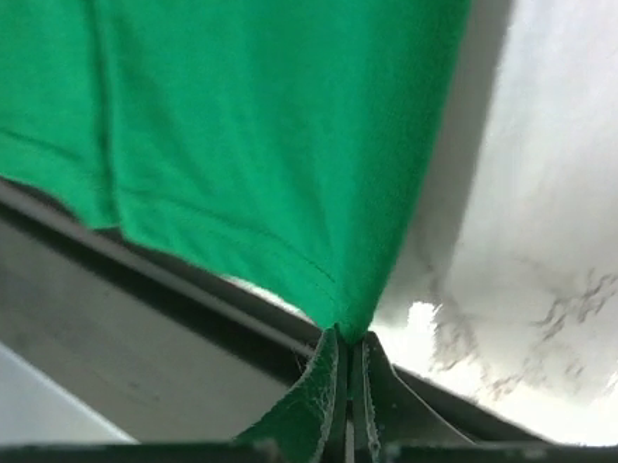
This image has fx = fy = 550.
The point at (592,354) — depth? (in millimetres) 123 mm
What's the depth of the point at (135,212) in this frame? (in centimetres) 19.0 cm
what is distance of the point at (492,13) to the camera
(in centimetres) 10.6 cm
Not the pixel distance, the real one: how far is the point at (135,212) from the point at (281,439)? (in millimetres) 131 mm
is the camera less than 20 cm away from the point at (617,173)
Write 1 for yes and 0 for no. 1
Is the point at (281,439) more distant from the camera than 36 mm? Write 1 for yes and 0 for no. 1
